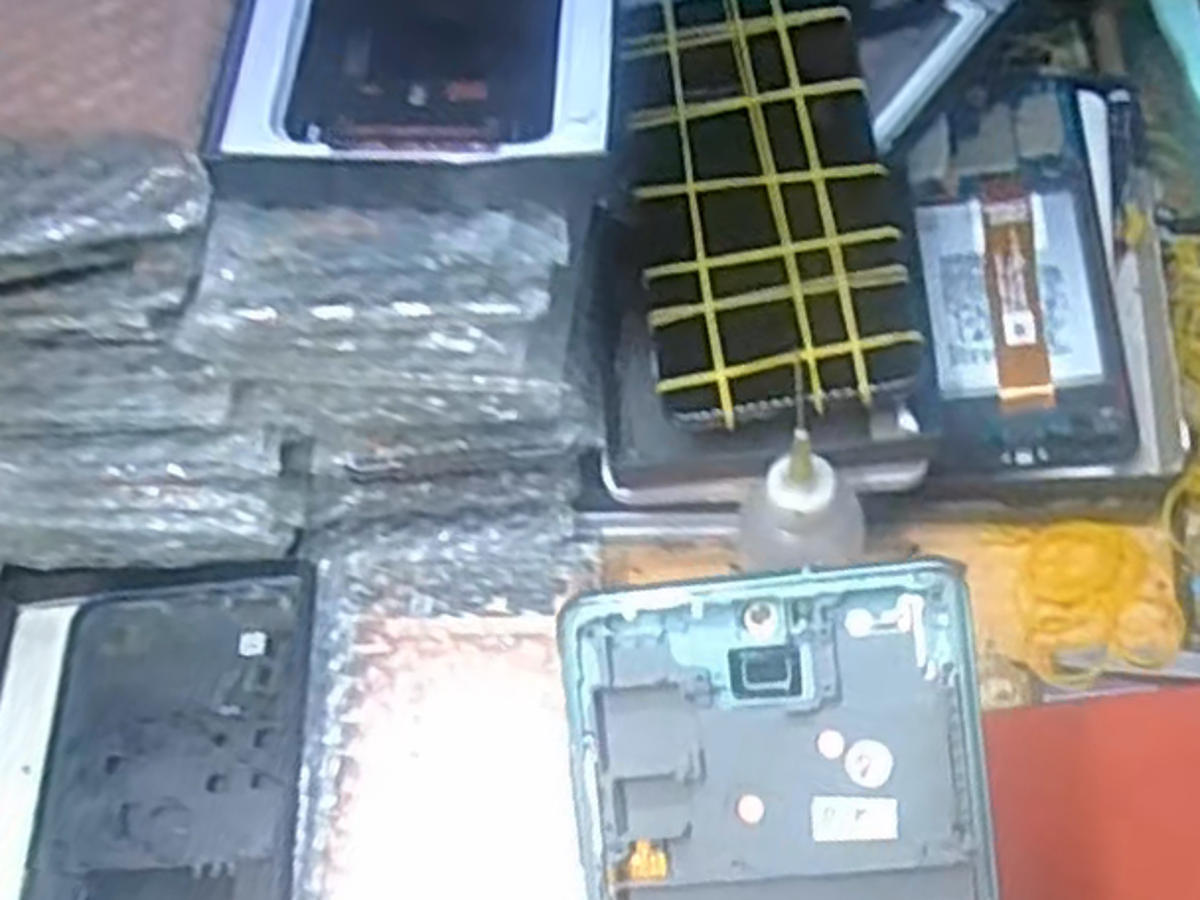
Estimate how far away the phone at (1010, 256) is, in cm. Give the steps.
Edge pixels: (1020, 86), (1054, 472)
Physical span across the line of sight: about 13.5 cm
Apparent span = sqrt((1054 - 1020)^2 + (472 - 86)^2) = 387 px
Focal length: about 1230 px
Depth = focal length * physical span / apparent span = 1230 * 13.5 / 387 = 42.9 cm
